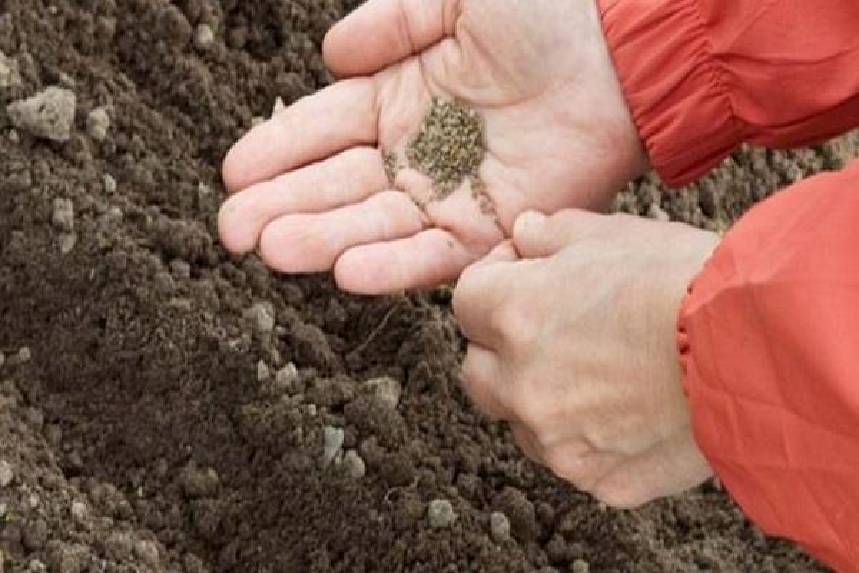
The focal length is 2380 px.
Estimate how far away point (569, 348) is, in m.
0.914
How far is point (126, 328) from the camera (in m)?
1.025
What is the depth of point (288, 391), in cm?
103.1
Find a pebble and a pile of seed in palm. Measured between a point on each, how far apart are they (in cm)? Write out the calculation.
Pebble: at (46, 113), depth ≈ 103.8 cm
Pile of seed in palm: at (448, 146), depth ≈ 101.6 cm
Difference across the image ≈ 17.6 cm
Depth difference = 103.8 − 101.6 = 2.2 cm
Distance = √(difference across the image² + depth difference²) = √(17.6² + 2.2²) = 17.7 cm
